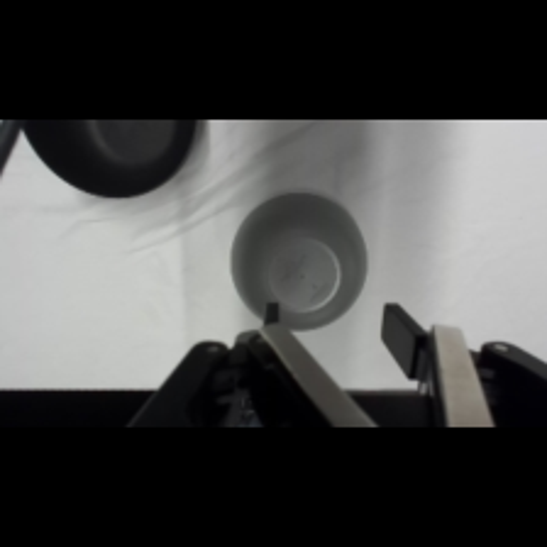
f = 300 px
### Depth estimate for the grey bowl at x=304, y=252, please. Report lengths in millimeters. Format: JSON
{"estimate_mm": 337}

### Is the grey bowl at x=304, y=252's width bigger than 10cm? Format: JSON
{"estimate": true}

